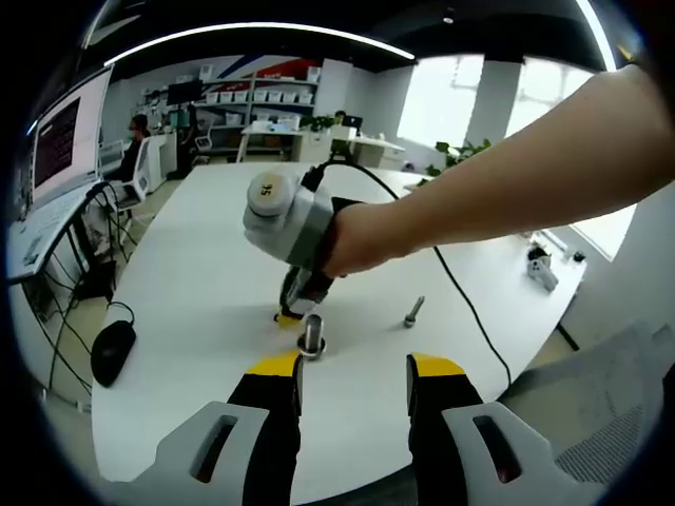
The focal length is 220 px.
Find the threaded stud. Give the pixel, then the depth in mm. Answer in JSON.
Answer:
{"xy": [310, 334], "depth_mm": 237}

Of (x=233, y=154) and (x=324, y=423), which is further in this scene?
(x=233, y=154)

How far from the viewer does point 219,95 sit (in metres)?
3.43

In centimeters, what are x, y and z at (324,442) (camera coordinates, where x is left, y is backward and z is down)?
(2.9, -17.6, 19.9)

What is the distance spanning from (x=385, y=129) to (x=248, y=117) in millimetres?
3148

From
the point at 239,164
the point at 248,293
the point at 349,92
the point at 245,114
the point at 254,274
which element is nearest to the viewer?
the point at 248,293

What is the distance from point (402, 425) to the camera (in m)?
0.20

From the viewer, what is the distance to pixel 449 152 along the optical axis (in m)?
0.87

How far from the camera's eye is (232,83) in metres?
3.43

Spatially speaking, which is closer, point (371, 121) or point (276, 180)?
point (276, 180)

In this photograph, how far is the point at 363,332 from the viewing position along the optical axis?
313 mm

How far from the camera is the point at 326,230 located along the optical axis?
0.637 feet

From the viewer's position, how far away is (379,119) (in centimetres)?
457.6

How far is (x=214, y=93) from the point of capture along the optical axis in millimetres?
3349

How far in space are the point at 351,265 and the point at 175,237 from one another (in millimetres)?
451

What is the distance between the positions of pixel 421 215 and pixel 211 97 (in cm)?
580.2

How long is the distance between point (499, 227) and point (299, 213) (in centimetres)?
15.8

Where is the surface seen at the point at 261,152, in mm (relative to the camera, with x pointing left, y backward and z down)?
(1869, -4010, -2143)
